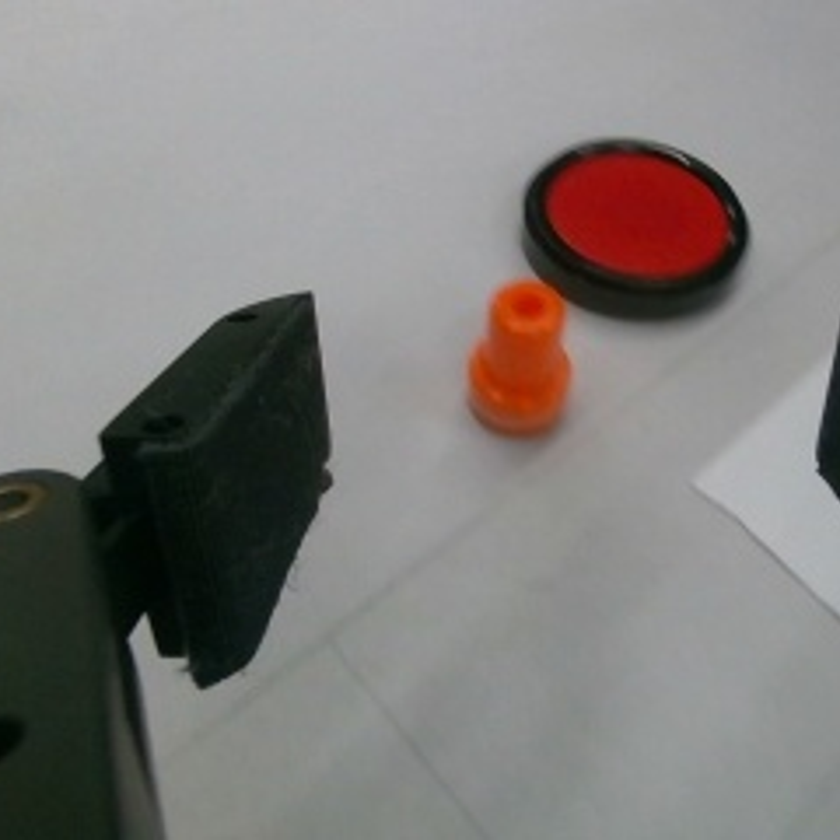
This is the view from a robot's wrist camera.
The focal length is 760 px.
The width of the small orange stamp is 1.0 inches.
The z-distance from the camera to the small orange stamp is 7.1 inches.
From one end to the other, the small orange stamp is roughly 1.5 inches.
